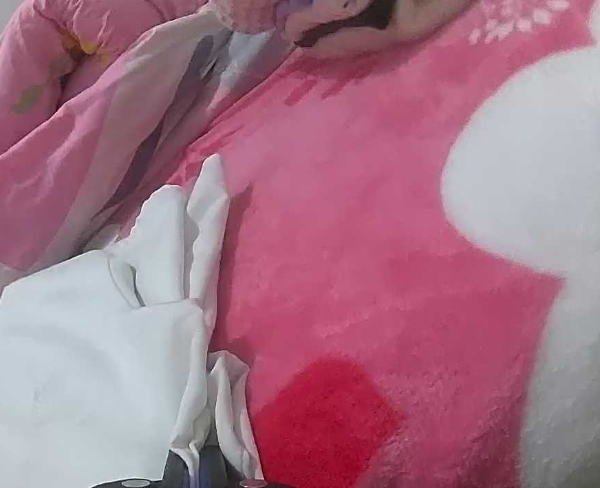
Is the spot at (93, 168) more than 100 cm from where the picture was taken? no
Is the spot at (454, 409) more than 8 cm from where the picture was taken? yes
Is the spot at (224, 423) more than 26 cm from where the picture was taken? no
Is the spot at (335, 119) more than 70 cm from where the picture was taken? no
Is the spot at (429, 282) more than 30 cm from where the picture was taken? no
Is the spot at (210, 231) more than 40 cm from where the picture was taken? no
